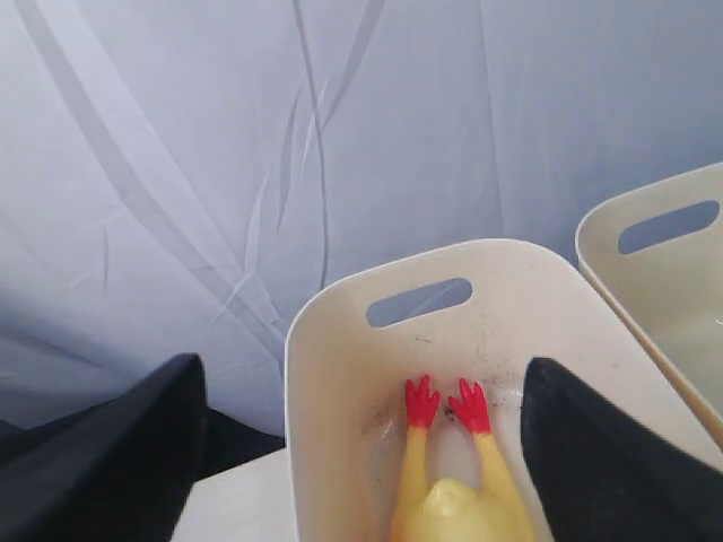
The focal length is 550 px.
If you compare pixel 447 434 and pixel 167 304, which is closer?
pixel 447 434

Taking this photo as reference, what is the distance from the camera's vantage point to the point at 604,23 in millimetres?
443

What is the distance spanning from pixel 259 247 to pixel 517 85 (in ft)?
0.86

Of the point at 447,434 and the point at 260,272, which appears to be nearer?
the point at 447,434

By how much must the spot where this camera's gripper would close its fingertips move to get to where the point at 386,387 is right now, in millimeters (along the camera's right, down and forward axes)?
(18, 75, 298)

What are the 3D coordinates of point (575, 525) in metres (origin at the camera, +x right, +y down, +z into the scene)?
(0.036, 0.047, 0.095)

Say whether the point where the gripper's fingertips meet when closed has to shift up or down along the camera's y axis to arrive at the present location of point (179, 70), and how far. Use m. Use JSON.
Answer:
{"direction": "up", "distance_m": 0.154}

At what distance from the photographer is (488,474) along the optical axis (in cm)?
37.2

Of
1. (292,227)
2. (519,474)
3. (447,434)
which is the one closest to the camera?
(519,474)

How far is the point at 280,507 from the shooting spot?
0.41 meters

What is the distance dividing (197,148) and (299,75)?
0.10 metres

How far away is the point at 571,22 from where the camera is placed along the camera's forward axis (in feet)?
1.43

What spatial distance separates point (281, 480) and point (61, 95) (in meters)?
0.32

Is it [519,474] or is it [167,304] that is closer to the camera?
[519,474]

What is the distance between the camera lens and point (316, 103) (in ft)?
1.40

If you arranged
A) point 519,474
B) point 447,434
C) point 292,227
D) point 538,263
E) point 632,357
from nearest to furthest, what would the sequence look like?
point 632,357 < point 538,263 < point 519,474 < point 447,434 < point 292,227

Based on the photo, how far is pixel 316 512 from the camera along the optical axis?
0.895 feet

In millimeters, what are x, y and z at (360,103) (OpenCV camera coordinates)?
(1, -111, 436)

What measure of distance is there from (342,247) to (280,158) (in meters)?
0.11

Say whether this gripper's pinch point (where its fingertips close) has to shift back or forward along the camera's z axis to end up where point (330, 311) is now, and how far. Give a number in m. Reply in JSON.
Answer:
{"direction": "forward", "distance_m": 0.242}

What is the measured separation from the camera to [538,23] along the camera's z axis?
1.410 ft

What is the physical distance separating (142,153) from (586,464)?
407 mm

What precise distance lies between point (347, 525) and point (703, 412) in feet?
0.63

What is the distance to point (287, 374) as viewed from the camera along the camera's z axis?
31.4 centimetres

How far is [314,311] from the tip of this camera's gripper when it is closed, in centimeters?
23.6

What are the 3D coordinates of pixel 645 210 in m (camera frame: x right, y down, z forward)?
(0.193, -0.024, 0.381)

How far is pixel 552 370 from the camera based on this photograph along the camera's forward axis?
108mm
